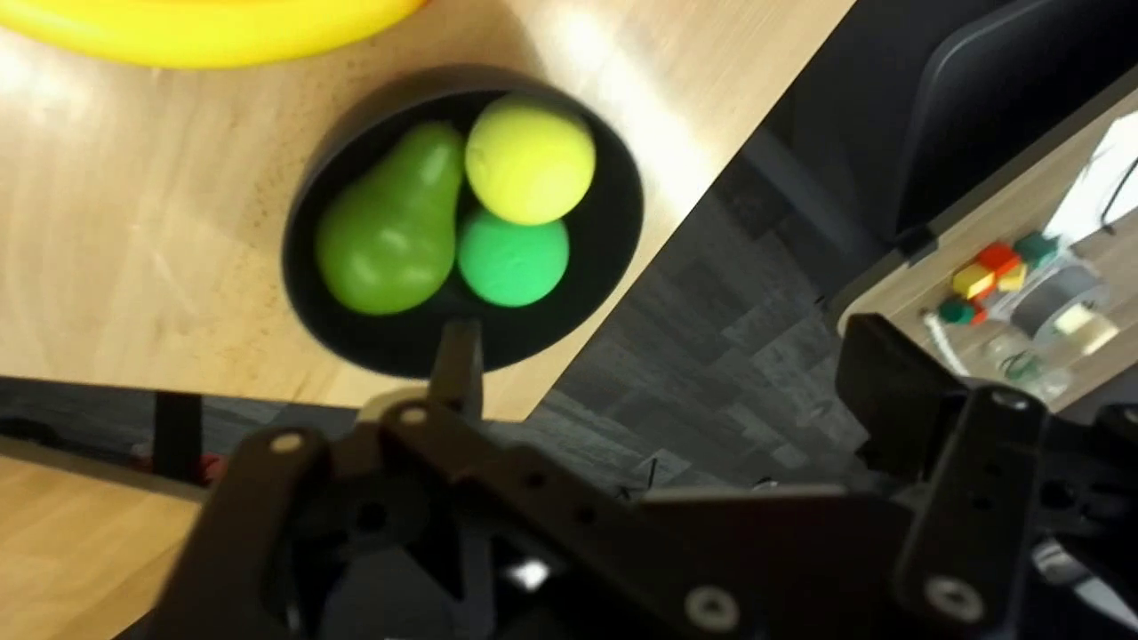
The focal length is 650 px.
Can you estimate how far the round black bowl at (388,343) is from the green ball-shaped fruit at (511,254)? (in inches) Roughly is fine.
4 inches

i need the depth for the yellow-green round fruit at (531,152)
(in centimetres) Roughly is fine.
28 centimetres

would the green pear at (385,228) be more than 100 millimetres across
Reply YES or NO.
NO

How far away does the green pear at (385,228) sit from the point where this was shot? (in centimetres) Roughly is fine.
30 centimetres

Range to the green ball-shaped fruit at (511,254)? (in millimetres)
326 millimetres

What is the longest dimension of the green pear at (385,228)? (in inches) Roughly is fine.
3 inches

